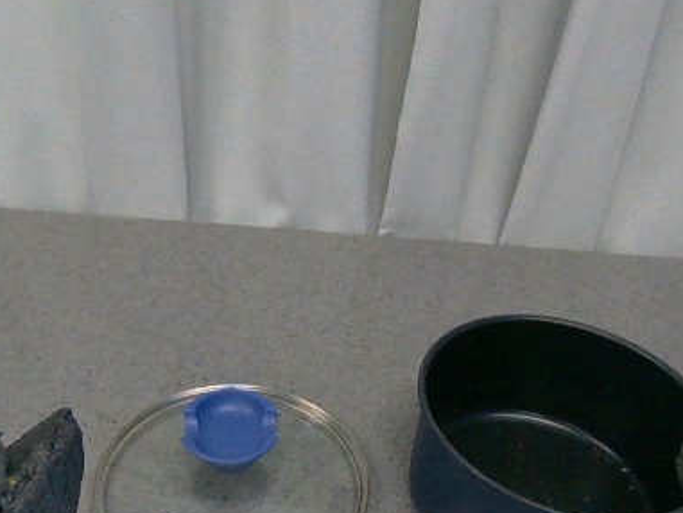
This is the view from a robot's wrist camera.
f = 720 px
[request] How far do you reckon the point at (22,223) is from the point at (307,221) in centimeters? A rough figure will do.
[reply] 29 cm
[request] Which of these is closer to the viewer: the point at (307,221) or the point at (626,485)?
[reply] the point at (626,485)
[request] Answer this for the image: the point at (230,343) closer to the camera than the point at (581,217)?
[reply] yep
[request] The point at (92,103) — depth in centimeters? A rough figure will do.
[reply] 67 cm
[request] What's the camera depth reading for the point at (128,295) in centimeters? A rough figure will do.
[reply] 61 cm
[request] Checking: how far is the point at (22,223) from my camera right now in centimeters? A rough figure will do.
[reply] 70 cm
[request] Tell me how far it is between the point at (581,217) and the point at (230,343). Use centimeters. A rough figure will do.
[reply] 38 cm
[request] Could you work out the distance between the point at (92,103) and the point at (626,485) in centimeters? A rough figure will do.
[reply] 55 cm
